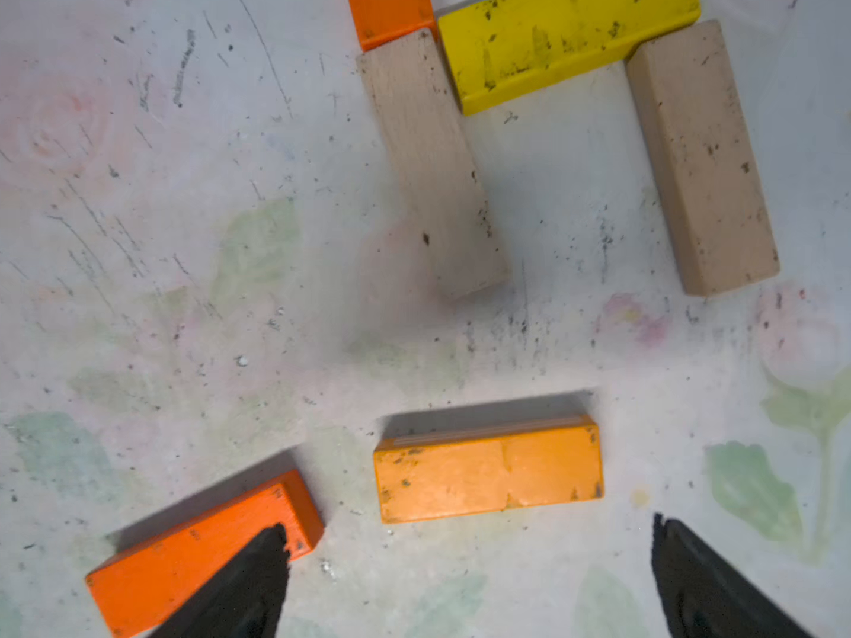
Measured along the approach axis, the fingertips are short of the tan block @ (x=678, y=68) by 4.1 inches.
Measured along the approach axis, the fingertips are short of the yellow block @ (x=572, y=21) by 4.3 inches.
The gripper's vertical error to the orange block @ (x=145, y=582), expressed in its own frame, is 2.8 inches down.
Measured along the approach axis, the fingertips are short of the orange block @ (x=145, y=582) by 1.3 inches.
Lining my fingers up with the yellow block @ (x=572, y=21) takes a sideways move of 1.5 inches to the right.
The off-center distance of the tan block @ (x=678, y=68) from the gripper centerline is 3.0 inches to the right.
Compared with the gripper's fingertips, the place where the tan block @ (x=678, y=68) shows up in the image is higher.
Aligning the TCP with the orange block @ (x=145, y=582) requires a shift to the left.
